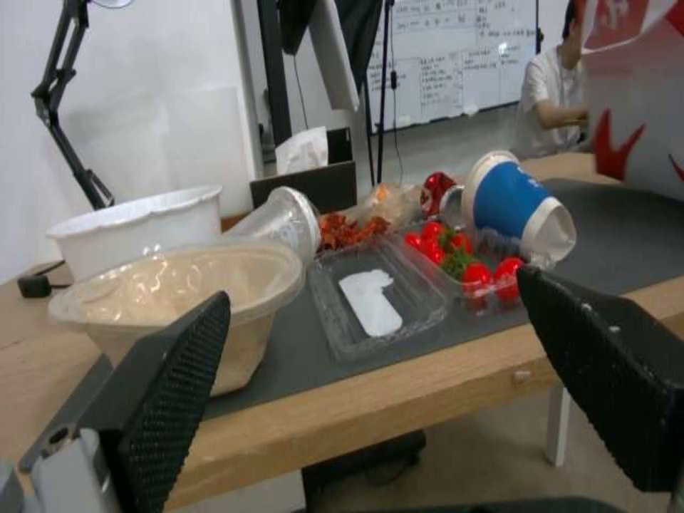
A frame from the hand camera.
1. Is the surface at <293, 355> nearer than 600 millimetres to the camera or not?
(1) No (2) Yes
2
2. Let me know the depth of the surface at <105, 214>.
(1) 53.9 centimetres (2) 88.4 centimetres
1
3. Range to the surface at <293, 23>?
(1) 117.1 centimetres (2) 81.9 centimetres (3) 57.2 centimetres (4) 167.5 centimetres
1
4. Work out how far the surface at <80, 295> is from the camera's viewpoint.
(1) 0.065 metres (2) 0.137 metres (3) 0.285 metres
3
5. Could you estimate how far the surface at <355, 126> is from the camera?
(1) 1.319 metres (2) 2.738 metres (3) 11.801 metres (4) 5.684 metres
2
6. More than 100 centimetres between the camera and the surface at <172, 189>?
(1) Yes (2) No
2
